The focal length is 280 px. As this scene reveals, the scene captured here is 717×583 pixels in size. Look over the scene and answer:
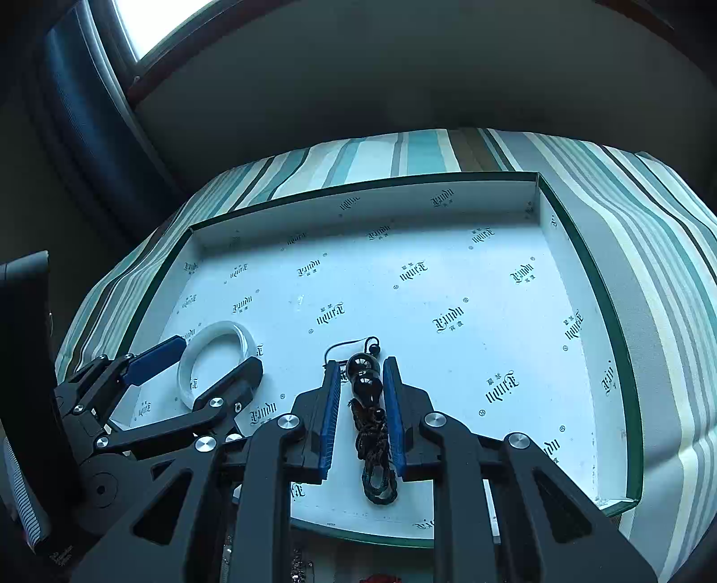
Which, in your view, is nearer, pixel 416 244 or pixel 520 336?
pixel 520 336

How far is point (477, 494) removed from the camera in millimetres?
46

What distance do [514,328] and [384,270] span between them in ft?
0.300

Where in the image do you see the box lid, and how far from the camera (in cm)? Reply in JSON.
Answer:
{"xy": [583, 278], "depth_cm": 11.5}

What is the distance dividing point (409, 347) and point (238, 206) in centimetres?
32.6

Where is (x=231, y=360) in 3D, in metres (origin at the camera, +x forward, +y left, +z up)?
(0.169, 0.088, -0.041)

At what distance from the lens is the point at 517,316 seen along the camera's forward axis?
0.137 metres

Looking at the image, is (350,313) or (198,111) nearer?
(350,313)

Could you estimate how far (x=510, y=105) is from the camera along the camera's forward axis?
1.441ft

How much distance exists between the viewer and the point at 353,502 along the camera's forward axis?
10.3cm

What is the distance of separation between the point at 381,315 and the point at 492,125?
60.9cm

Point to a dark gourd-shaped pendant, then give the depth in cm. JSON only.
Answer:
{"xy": [365, 381], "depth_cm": 11.9}

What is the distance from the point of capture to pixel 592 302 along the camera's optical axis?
0.106 m

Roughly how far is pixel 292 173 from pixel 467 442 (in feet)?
1.264

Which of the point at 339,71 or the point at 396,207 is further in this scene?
the point at 339,71

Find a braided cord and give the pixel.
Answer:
[374, 453]

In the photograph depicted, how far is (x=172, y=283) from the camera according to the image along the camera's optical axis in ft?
0.732

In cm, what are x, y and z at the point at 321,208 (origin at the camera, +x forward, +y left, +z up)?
(21.3, 3.3, 7.5)

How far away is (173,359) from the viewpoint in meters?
0.162

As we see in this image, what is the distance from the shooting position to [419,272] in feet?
0.569
